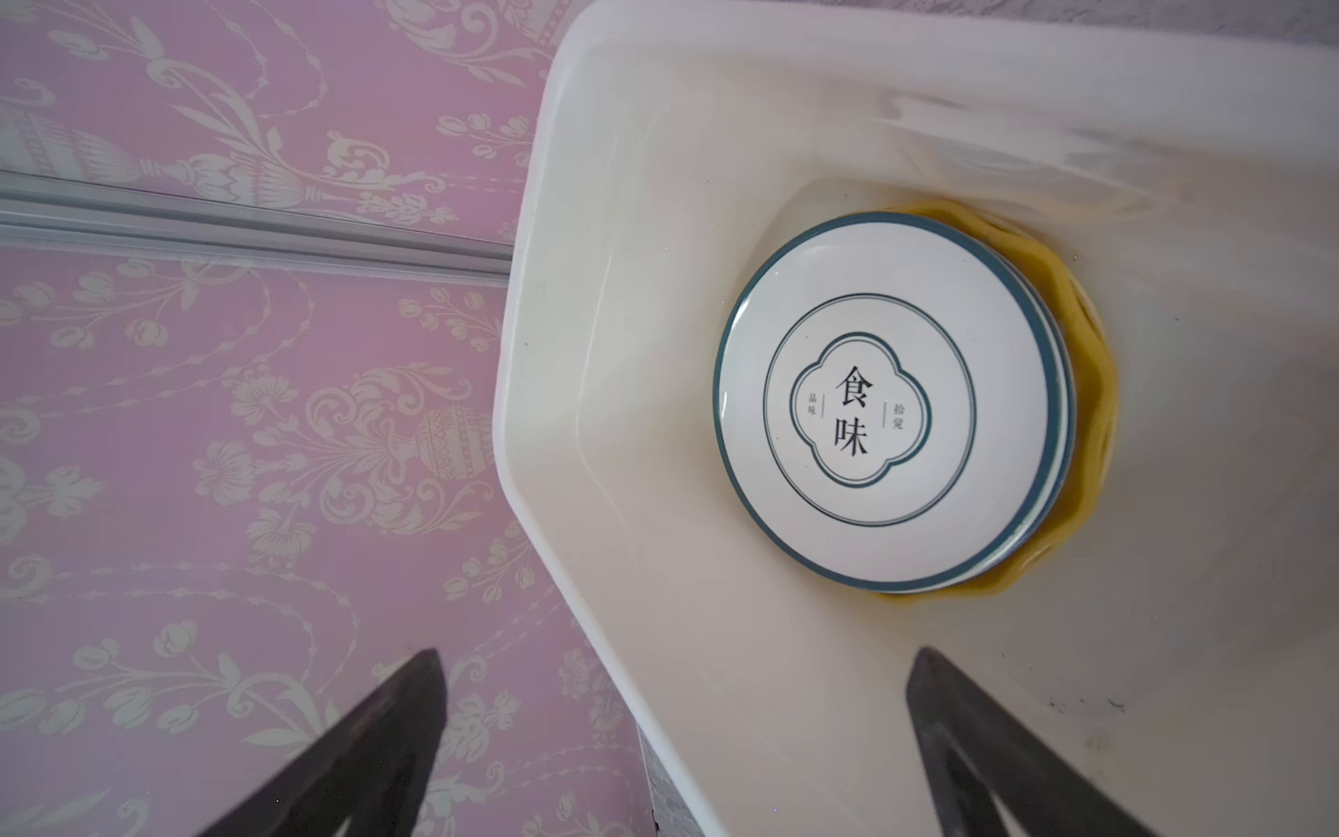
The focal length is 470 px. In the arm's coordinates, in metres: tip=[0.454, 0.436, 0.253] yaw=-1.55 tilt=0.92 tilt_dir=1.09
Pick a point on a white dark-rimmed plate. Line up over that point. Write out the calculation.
White dark-rimmed plate: at (895, 388)
Going straight down, the gripper lands at: (967, 505)
Gap right in the image ≈ -0.036 m
Gap up in the image ≈ 0.048 m
Image right, in the arm's axes = (cos(yaw), sin(yaw)) = (cos(-1.55), sin(-1.55)) = (0.021, -1.000)
Image up, in the arm's axes = (-sin(yaw), cos(yaw)) = (1.000, 0.021)
Move = gap right · image right + gap up · image up = -0.036 · (0.021, -1.000) + 0.048 · (1.000, 0.021) = (0.047, 0.037) m
New position = tip + move = (0.454, 0.436) + (0.047, 0.037) = (0.501, 0.473) m
Length of the move = √(0.047² + 0.037²) = 0.060 m
Lined up already (within 0.02 m)? 0.060 ≥ 0.02, so no
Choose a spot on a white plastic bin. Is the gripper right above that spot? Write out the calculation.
White plastic bin: at (732, 123)
Going straight down, the gripper lands at: (967, 505)
Gap right in the image ≈ -0.082 m
Gap up in the image ≈ 0.162 m
Image right, in the arm's axes = (cos(yaw), sin(yaw)) = (cos(-1.55), sin(-1.55)) = (0.021, -1.000)
Image up, in the arm's axes = (-sin(yaw), cos(yaw)) = (1.000, 0.021)
Move = gap right · image right + gap up · image up = -0.082 · (0.021, -1.000) + 0.162 · (1.000, 0.021) = (0.160, 0.085) m
New position = tip + move = (0.454, 0.436) + (0.160, 0.085) = (0.614, 0.521) m
Length of the move = √(0.160² + 0.085²) = 0.181 m
Lined up (within 0.02 m)? 0.181 ≥ 0.02, so no
